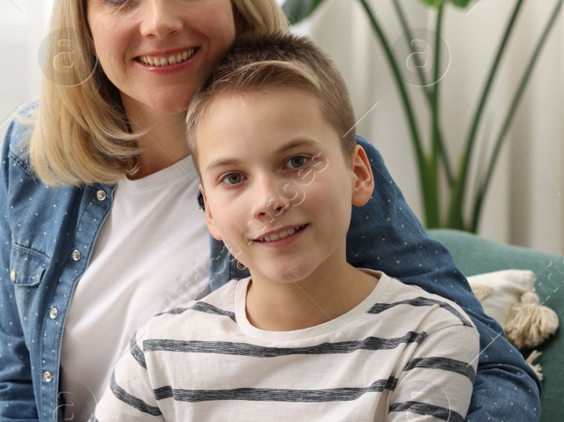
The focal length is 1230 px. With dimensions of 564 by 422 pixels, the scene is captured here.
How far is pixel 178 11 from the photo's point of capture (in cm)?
123

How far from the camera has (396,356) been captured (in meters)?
1.10

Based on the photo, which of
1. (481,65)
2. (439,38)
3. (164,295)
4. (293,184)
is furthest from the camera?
(481,65)

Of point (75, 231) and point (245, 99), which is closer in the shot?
point (245, 99)

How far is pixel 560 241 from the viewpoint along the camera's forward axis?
3.00 metres

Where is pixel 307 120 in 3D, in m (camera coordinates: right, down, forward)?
(0.02, -0.08, 1.11)

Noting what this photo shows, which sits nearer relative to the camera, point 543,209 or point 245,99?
point 245,99

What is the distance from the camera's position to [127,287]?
132 centimetres

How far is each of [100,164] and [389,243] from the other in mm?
329

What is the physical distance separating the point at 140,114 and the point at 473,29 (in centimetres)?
170

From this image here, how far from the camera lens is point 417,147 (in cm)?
261

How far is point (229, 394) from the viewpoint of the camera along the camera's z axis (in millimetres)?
1143

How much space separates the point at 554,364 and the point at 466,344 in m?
0.34

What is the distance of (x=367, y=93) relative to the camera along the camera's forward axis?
2.79 m

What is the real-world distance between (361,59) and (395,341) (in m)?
1.72

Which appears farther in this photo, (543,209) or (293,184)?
(543,209)

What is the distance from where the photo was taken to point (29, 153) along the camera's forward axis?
1395 millimetres

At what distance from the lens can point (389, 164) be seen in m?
2.84

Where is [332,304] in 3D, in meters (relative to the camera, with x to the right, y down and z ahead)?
(0.05, 0.09, 1.14)

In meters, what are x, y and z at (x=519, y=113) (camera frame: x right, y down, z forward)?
(0.57, -0.23, 2.98)

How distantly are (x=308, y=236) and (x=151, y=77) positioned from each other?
262 millimetres

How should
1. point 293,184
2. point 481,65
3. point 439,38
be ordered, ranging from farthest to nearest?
1. point 481,65
2. point 439,38
3. point 293,184

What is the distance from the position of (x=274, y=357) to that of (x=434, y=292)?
191 mm
